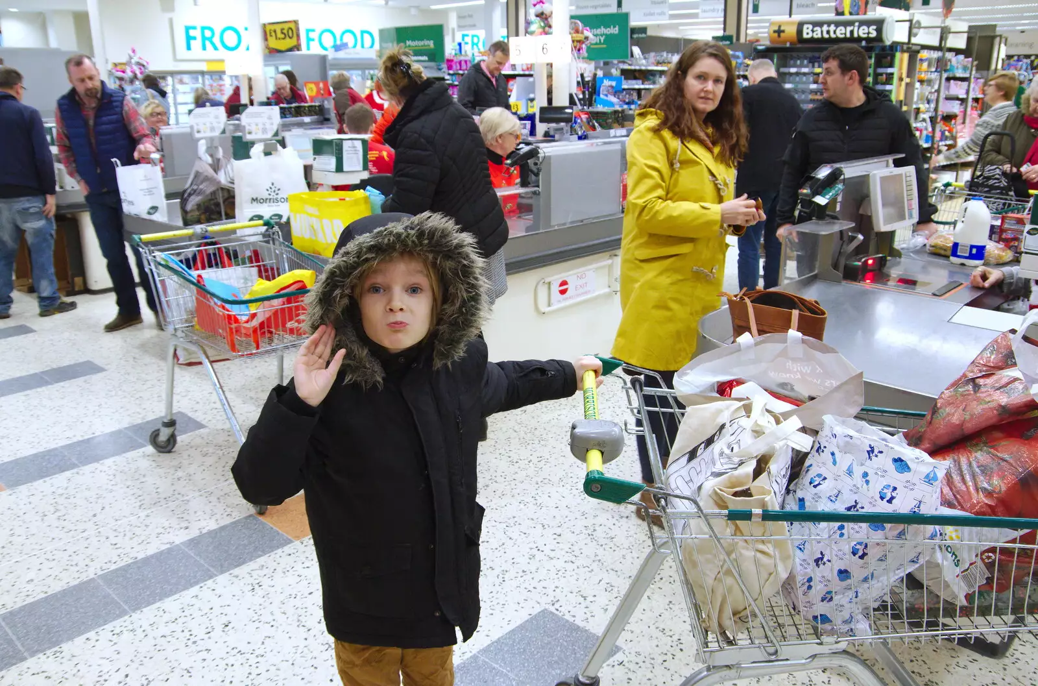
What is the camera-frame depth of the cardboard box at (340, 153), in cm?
378.5
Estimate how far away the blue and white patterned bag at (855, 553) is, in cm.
134.2
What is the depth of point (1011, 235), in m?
3.299
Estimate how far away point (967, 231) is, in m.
3.158
